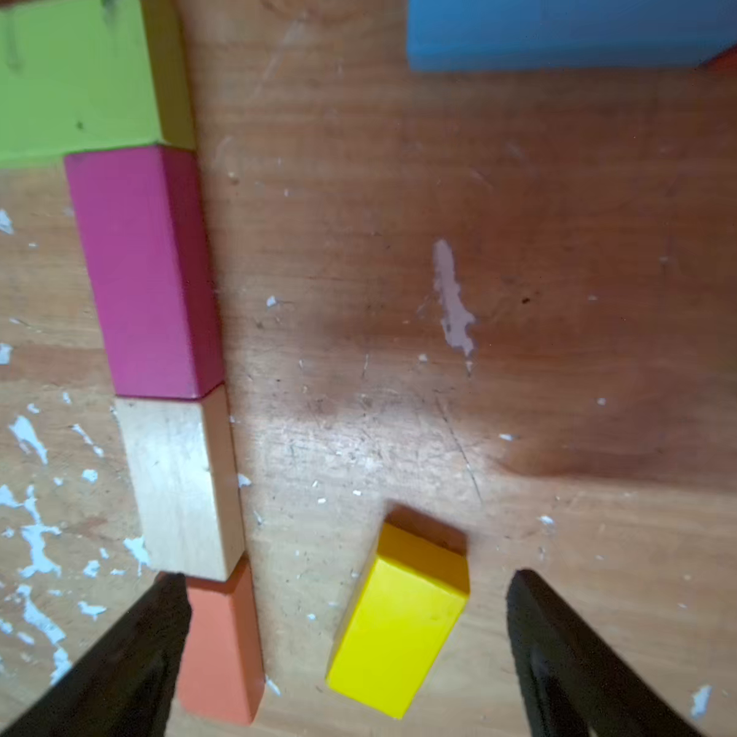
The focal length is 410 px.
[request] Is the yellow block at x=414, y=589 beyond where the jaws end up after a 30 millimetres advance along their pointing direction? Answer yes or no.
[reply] No.
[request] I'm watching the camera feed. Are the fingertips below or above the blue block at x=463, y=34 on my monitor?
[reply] The fingertips appear below the blue block at x=463, y=34 in the picture.
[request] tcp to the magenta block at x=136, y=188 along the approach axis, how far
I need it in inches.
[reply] Around 2 inches to go.
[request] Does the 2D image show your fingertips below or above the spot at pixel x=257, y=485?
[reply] In the 2D image, the fingertips are below the spot at pixel x=257, y=485.
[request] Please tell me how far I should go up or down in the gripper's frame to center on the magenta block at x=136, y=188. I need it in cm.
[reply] Shift 8 centimetres up.
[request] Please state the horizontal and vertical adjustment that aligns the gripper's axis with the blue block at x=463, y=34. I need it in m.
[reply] It's 0.02 metres right and 0.10 metres up in the gripper's frame.
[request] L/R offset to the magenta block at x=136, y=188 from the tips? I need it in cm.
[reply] About 6 centimetres left.
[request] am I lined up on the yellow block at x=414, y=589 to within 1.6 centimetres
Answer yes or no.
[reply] No.
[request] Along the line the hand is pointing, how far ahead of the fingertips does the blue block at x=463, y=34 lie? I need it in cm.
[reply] Roughly 4 centimetres ahead of the tips.
